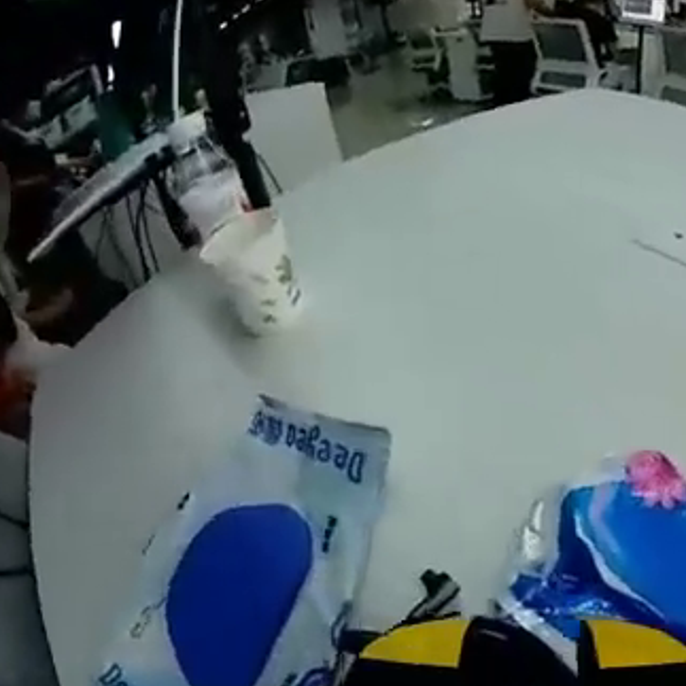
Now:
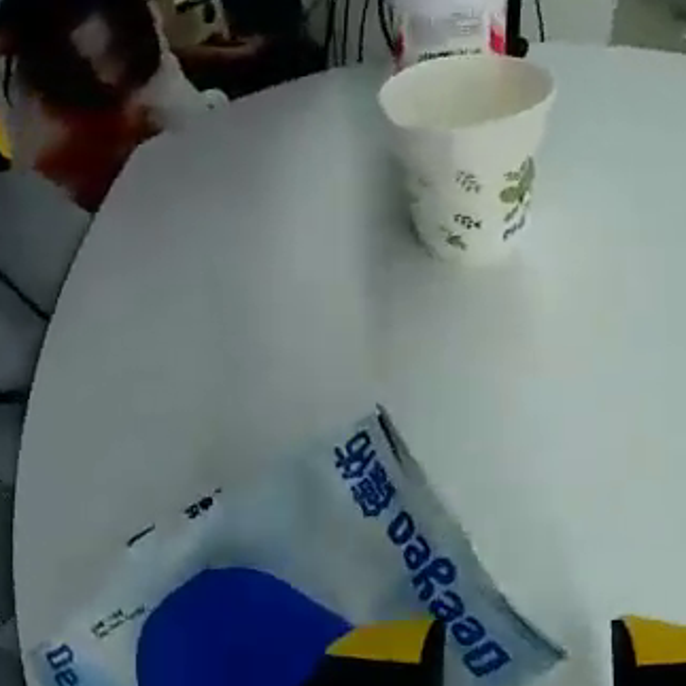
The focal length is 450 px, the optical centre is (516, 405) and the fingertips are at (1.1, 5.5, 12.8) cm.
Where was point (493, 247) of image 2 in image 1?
[290, 312]
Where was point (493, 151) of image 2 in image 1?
[265, 258]
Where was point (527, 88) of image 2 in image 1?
[270, 218]
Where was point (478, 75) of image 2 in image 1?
[244, 226]
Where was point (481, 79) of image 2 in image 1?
[247, 224]
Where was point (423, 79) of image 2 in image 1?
[218, 240]
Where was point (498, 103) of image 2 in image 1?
[259, 236]
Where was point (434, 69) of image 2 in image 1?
[221, 232]
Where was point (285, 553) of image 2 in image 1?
[244, 497]
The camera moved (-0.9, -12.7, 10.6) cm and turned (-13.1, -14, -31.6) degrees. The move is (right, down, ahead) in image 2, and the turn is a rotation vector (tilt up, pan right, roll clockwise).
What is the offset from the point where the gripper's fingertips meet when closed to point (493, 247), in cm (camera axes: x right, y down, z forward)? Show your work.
Match in image 1: (290, 312)
Lens distortion: too large to triangulate
Depth by eye ≈ 19.2 cm
Right of the camera ≈ -1.0 cm
Down from the camera ≈ -7.1 cm
Offset = (right, down, depth) - fingertips = (-1.0, -7.1, 19.2) - (1.1, 5.5, 12.8) = (-2.1, -12.6, 6.4) cm
Is that point where the fingertips would close? no
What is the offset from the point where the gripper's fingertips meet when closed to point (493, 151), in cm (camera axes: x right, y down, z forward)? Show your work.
Match in image 1: (265, 258)
Lens distortion: too large to triangulate
Depth by eye ≈ 13.9 cm
Right of the camera ≈ -0.8 cm
Down from the camera ≈ -8.9 cm
Offset = (right, down, depth) - fingertips = (-0.8, -8.9, 13.9) - (1.1, 5.5, 12.8) = (-1.9, -14.4, 1.1) cm
Is that point where the fingertips would close? no
